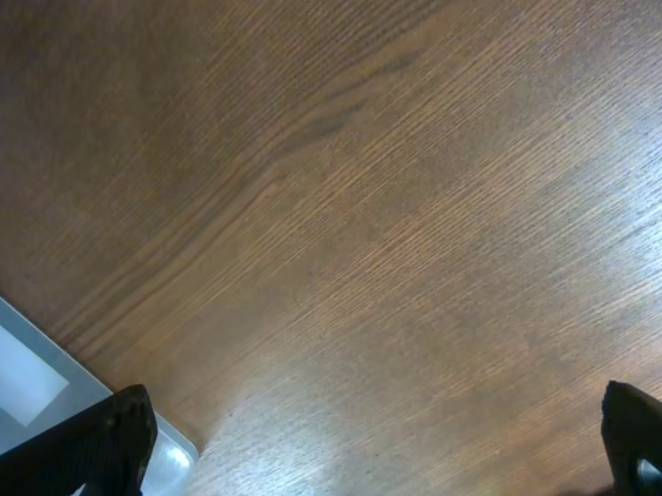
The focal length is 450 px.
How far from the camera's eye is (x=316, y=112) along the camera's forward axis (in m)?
0.250

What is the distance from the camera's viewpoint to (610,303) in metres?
0.256

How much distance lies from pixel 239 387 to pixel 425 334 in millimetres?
142

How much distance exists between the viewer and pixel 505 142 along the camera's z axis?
0.773 ft

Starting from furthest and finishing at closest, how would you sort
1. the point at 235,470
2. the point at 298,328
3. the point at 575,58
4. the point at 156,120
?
the point at 235,470 > the point at 298,328 > the point at 156,120 > the point at 575,58

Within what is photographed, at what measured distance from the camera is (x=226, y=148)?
0.876ft

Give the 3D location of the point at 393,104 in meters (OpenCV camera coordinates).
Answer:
(0.034, -0.078, 0.240)

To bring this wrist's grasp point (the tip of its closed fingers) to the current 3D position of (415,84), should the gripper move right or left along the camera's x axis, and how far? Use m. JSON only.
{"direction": "right", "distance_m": 0.037}

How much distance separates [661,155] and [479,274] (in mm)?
116

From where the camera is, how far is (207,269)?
0.299 metres

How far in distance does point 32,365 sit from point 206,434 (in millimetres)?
138

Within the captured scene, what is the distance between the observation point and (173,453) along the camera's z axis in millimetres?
360

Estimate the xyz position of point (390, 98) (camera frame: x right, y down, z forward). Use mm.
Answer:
(33, -81, 239)

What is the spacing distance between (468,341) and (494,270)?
51 millimetres

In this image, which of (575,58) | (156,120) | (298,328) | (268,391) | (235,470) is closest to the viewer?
(575,58)

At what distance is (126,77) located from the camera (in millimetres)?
264

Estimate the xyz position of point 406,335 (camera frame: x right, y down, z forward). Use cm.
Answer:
(4.9, 5.7, 28.9)

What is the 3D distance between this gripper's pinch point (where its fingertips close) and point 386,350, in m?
0.206

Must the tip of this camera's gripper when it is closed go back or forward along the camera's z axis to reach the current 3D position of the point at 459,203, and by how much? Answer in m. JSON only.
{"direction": "forward", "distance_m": 0.157}

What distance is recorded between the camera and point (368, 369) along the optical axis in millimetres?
304

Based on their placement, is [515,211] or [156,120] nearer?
[515,211]

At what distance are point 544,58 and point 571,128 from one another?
3.9 centimetres

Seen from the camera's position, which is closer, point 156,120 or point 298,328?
point 156,120

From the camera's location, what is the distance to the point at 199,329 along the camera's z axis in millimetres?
317

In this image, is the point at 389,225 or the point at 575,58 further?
the point at 389,225

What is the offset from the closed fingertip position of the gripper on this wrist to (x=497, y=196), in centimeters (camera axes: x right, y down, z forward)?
(8.6, -6.4, 15.2)

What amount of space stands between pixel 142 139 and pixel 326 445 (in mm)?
246
